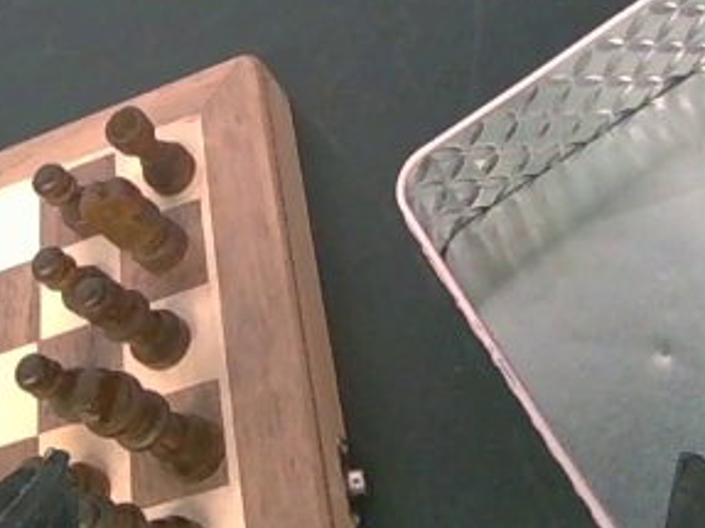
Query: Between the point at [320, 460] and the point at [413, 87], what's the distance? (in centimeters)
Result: Straight line: 13.2cm.
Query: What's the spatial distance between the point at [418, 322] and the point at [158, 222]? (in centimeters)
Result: Looks like 8.2cm.
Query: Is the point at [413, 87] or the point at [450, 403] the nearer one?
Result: That would be the point at [450, 403].
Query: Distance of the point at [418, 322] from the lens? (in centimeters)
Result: The camera is 28.5cm from the point at [418, 322].
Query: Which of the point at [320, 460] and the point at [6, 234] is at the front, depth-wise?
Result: The nearer one is the point at [320, 460].
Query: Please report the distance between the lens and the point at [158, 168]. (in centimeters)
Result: That's 30.0cm.
